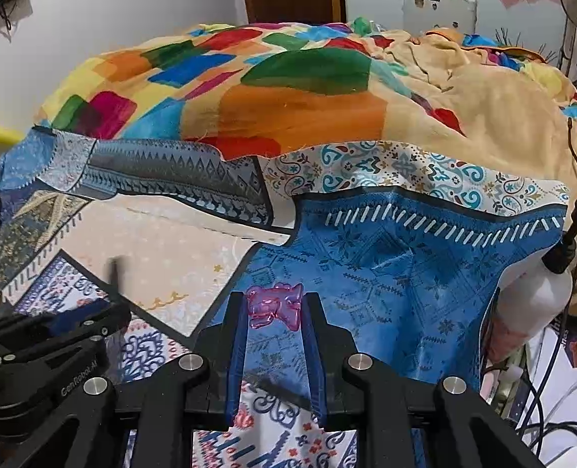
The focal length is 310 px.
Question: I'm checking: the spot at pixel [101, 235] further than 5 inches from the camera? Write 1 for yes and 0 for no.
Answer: 1

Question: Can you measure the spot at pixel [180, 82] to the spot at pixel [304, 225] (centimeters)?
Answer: Straight line: 39.9 centimeters.

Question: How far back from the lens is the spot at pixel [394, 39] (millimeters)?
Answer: Somewhere near 740 millimeters.

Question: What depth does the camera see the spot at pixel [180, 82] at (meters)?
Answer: That's 0.501 meters.

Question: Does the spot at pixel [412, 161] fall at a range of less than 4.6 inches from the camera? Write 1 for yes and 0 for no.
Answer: 0

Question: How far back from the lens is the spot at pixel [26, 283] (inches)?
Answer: It's about 9.2 inches away.

